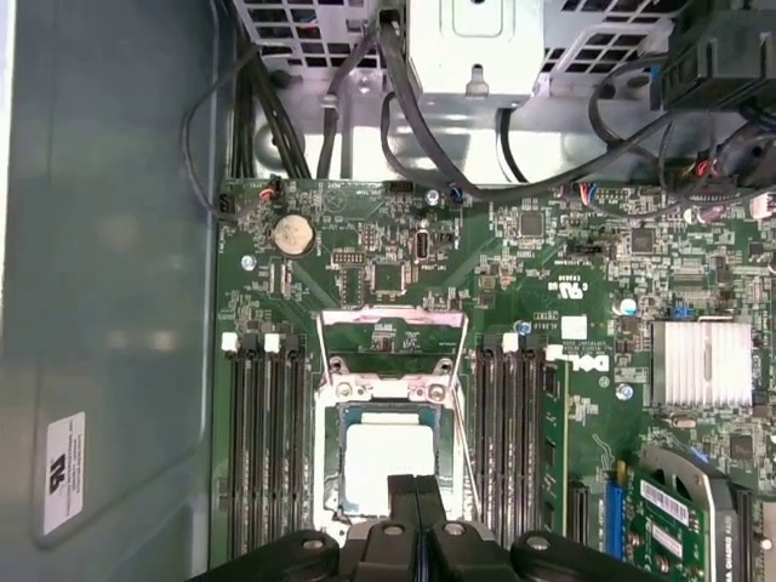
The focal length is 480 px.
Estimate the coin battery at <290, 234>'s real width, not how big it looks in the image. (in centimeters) 2.2
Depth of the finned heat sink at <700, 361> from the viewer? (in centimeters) 23.8
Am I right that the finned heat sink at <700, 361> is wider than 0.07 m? nope
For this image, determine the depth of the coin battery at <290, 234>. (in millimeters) 243
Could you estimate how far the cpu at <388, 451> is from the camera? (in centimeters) 23.6
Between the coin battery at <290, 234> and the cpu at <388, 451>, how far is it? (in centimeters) 11.8
